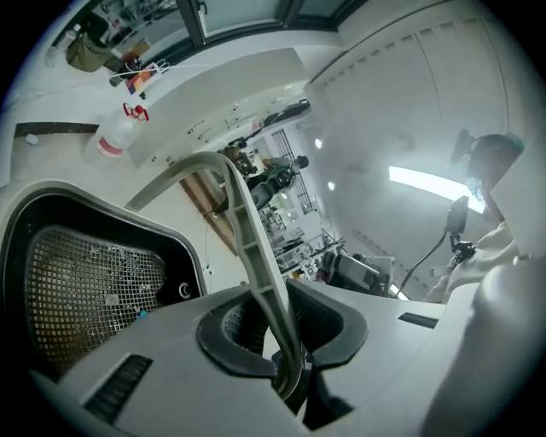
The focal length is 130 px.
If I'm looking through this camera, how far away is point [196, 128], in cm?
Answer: Around 93.2 cm.
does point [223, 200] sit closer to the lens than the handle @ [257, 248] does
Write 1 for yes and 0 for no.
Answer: 0
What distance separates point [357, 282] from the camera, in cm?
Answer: Looks like 16.8 cm.
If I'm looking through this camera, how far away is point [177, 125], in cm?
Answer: 78.7 cm from the camera.
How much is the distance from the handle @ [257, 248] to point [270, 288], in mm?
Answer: My estimate is 28 mm.
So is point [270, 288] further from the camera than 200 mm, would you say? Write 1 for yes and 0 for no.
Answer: 0
